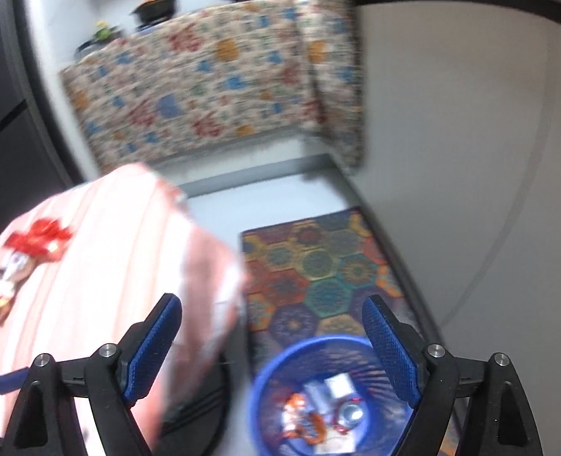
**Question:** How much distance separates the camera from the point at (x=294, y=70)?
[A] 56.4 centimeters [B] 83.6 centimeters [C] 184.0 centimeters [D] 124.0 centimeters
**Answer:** B

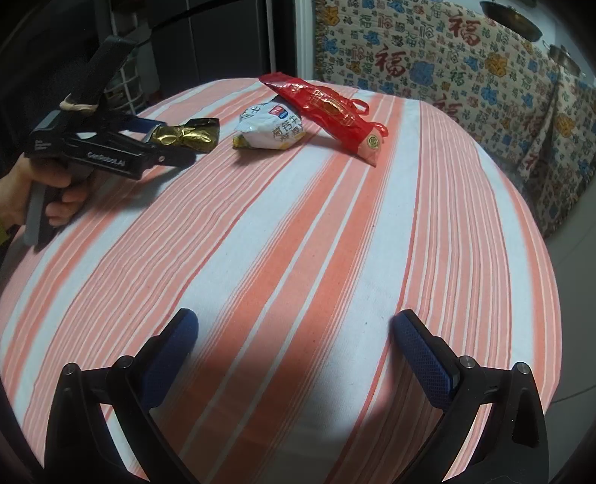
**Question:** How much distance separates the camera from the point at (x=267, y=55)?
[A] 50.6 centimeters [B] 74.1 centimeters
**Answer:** B

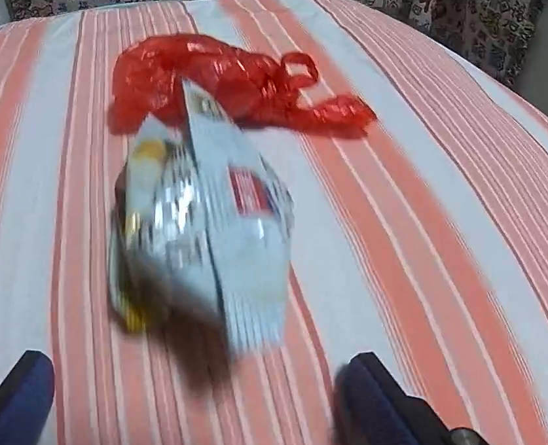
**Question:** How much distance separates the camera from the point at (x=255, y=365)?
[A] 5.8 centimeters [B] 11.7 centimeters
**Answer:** B

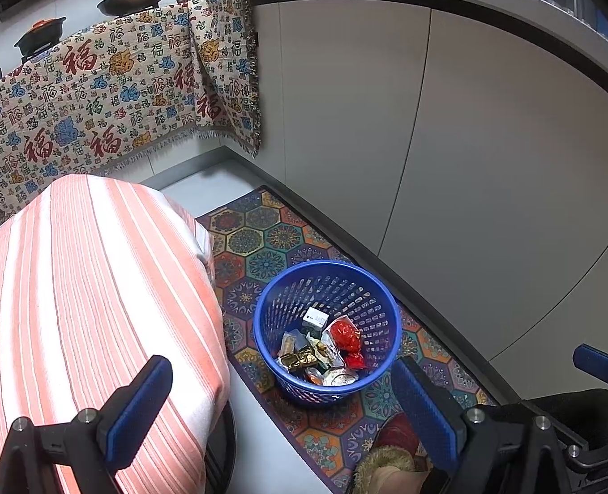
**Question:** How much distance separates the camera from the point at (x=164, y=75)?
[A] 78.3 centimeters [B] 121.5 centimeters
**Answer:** A

